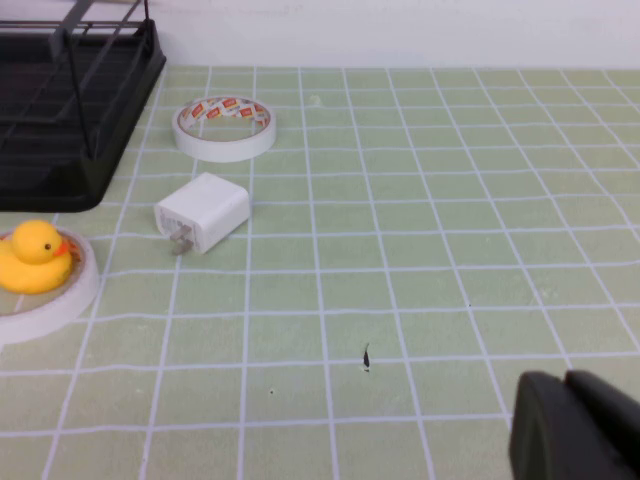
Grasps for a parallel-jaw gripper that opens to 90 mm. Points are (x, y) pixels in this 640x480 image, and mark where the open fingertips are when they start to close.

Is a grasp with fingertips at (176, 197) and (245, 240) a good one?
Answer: Yes

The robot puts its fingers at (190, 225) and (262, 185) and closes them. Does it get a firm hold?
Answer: No

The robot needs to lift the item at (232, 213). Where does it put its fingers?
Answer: [[152, 244], [266, 214]]

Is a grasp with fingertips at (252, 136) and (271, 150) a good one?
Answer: Yes

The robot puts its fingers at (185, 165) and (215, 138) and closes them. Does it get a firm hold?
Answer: Yes

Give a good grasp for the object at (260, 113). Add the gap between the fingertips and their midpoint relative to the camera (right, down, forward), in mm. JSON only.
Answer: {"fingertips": [[244, 128], [287, 127]], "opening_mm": 37, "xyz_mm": [-45, -108, 524]}

